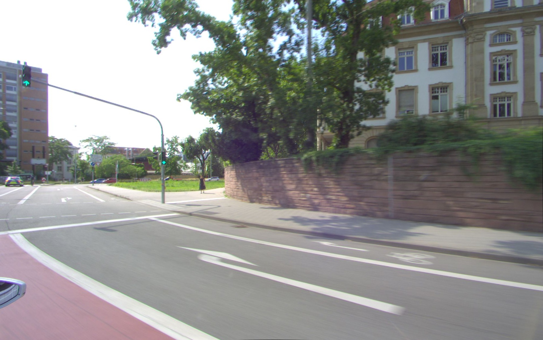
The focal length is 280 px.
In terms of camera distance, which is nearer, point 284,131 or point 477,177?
point 477,177

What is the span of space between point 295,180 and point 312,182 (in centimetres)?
111

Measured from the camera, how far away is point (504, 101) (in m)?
26.5

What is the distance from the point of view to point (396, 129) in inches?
421

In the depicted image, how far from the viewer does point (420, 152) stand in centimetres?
926

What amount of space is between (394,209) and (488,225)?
261cm

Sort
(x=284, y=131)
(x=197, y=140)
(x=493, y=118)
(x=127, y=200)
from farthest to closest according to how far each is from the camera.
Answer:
(x=197, y=140) > (x=493, y=118) > (x=127, y=200) > (x=284, y=131)

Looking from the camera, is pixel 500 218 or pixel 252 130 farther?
pixel 252 130

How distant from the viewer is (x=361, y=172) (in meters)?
10.6

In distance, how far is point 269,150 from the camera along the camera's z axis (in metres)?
48.2

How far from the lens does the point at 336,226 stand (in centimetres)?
876

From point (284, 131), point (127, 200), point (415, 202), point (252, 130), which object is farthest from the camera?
point (127, 200)

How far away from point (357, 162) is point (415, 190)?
89.7 inches

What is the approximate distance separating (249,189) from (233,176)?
3376 mm

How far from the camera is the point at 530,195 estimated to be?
7.60 meters

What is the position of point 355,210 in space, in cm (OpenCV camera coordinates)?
(327, 132, 1078)

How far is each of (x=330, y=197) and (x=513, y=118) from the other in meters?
23.5

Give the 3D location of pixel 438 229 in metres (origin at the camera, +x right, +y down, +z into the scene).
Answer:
(4.89, 1.52, 8.15)

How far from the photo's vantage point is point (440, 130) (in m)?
9.29

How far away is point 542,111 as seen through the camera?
79.0 feet

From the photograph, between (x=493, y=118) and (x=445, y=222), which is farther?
(x=493, y=118)

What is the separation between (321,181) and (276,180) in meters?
3.10

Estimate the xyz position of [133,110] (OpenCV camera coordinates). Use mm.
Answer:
(-7826, -3530, 15758)
